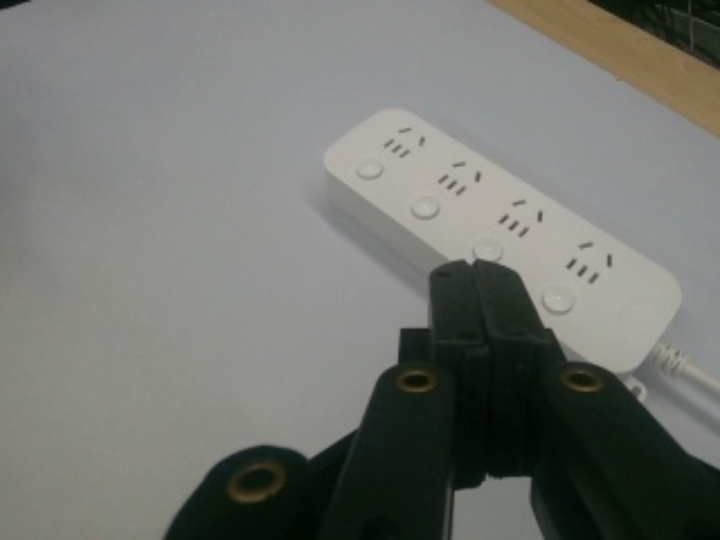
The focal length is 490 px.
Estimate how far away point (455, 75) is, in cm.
37.0
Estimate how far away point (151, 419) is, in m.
0.231
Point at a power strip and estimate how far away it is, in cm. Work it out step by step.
Position in the image: (426, 194)
Opposite edges: (336, 142), (655, 339)
Span in the image = √((655 − 336)² + (339 − 142)²) = 375 px
True span ≈ 19.8 cm
Depth = focal length × true span ÷ span in the image = 490 × 19.8 ÷ 375 = 25.9 cm
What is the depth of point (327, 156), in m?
0.280
